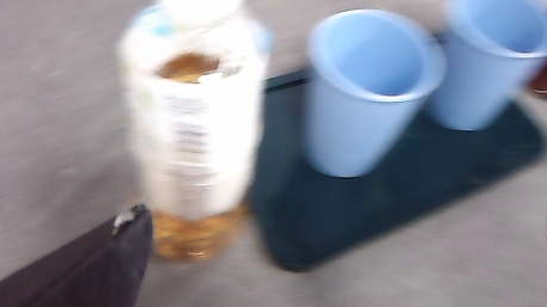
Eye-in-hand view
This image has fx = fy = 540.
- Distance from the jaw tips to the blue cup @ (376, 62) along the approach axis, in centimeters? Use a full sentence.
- Moving straight along its axis, the tool tip reaches the level of the blue cup @ (376, 62) after 27.8 cm.
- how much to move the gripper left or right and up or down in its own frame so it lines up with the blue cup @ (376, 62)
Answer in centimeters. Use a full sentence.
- To line the gripper up with the blue cup @ (376, 62) in its own frame, it should move 1.7 cm right and 5.3 cm down.
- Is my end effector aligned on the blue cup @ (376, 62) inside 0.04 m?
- Nope.
